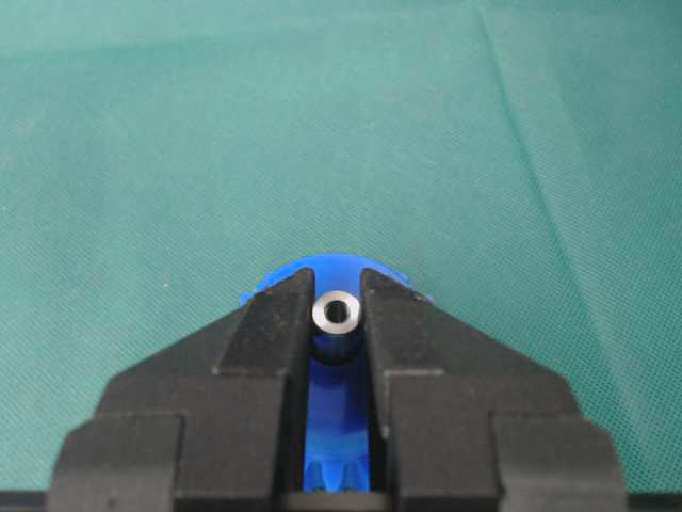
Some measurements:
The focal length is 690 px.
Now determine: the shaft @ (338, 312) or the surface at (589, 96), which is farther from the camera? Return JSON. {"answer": "surface at (589, 96)"}
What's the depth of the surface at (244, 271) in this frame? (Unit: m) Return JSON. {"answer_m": 0.227}
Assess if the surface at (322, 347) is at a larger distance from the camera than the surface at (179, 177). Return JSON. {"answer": false}
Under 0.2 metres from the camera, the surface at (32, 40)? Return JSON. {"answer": false}
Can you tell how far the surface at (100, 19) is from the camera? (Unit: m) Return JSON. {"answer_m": 0.287}
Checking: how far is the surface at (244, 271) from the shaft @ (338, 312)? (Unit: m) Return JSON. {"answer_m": 0.090}
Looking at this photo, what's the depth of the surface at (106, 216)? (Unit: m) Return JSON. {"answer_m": 0.238}
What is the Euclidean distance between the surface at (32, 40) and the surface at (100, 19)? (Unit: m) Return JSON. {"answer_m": 0.028}
